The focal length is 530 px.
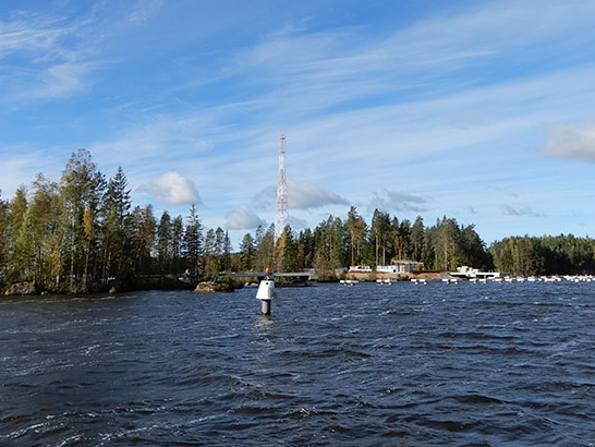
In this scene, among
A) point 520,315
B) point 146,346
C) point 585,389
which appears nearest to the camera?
point 585,389

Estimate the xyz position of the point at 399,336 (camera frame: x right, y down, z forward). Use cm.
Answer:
(663, 727, 3462)

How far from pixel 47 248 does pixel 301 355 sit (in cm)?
5862

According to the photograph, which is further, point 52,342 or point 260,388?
point 52,342

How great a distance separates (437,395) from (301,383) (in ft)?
17.7

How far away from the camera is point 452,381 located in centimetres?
2120

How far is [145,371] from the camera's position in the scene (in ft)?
76.9

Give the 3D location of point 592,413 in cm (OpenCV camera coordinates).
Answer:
(913, 587, 1646)

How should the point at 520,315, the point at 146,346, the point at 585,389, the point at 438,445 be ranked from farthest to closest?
the point at 520,315 → the point at 146,346 → the point at 585,389 → the point at 438,445

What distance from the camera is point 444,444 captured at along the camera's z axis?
45.5 feet

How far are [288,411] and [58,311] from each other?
41.2 metres

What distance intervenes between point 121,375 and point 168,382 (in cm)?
229

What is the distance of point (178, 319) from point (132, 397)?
2774 centimetres

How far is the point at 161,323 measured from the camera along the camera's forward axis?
142 feet

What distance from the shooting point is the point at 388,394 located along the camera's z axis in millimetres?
19218

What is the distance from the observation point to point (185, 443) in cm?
1420

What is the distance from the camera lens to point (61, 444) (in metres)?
13.9

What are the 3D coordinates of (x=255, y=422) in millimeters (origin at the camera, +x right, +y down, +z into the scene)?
(-1214, 5840, 16123)

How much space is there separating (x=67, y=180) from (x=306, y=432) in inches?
2795

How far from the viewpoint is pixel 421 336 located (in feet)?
113

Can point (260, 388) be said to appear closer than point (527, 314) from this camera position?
Yes

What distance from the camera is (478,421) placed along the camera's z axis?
15786 millimetres

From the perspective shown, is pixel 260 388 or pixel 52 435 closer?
pixel 52 435
